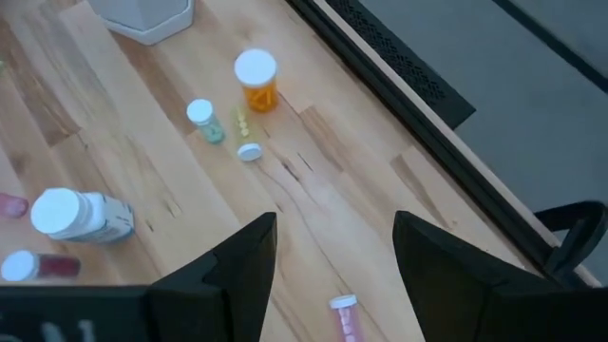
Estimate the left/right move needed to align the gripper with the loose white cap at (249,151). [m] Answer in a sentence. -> Measured sideways from the fingers, the position of the loose white cap at (249,151) is 0.076 m left.
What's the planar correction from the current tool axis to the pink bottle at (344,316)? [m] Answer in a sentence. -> The sideways and vertical offset from the gripper's axis to the pink bottle at (344,316) is 0.026 m right and 0.189 m down.
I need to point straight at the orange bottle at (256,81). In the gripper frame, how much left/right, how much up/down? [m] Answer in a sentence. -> To center the orange bottle at (256,81) on the tool axis, the gripper moves 0.064 m left and 0.032 m up.
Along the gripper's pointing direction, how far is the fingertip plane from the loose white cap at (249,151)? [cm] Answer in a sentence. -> Along the gripper's pointing direction, the loose white cap at (249,151) lies ahead of the fingertips by 23.8 cm.
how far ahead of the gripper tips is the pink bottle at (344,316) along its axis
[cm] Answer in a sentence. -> For the fingertips to be even with the pink bottle at (344,316), the arm must advance 14.5 cm.
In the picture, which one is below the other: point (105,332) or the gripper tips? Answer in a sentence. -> Point (105,332) appears below the gripper tips in the picture.
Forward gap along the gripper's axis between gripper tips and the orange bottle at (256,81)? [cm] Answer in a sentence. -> The gripper's remaining advance to be level with the orange bottle at (256,81) is 23.8 cm.
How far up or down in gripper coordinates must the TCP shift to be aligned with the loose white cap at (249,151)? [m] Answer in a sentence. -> The up/down offset of the loose white cap at (249,151) from the tool axis, in the end effector's frame, is 0.043 m down.
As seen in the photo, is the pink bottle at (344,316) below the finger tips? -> Yes.
